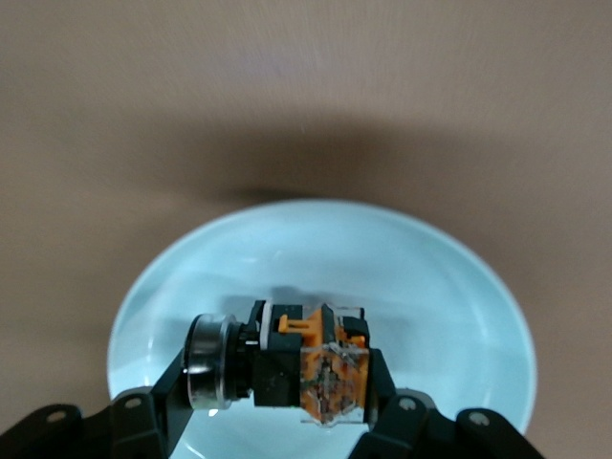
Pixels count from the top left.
the orange switch at pixel (286, 363) vs the pale blue plate at pixel (440, 287), which is further away
Answer:
pale blue plate
Distance between the pale blue plate at pixel (440, 287) and the orange switch at pixel (286, 363) please
Measure in centimeters. Just the number.
Answer:
7.4
The spot at pixel (388, 269) or the spot at pixel (46, 429): which one is farther away from the camera?
Answer:
spot at pixel (388, 269)
What is the distance between the camera and the spot at pixel (281, 192), in centimeters? Just the number.
Answer:
15.2
Which is at less depth: the spot at pixel (209, 350) or the spot at pixel (173, 273)?
Answer:
spot at pixel (209, 350)
Checking: how far is the spot at pixel (125, 124) from my camera right now, in centimeters? Just the number.
Answer:
14.5
